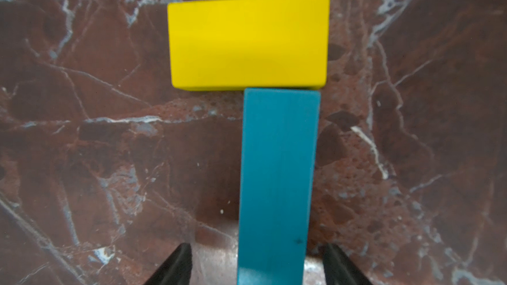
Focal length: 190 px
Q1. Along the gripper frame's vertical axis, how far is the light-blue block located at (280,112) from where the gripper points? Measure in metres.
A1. up: 0.063

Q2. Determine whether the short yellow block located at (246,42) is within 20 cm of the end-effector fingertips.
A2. Yes

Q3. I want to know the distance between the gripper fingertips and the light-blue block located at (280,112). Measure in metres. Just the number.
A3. 0.064

